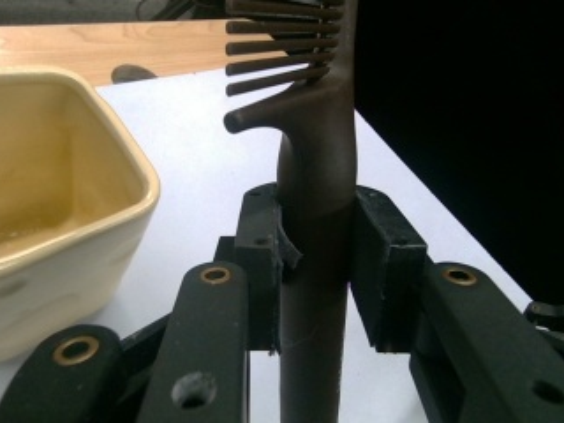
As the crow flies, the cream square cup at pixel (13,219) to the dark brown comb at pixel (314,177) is 20.1 centimeters.
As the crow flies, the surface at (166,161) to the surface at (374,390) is 23.9 centimeters.
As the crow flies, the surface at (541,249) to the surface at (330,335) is 91.0 centimeters.
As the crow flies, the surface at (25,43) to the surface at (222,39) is 23.6 centimeters.
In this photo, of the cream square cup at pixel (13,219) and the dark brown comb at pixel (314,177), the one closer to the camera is the dark brown comb.
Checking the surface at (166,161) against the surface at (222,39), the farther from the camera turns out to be the surface at (222,39).
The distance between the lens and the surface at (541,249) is 83.2 centimeters.
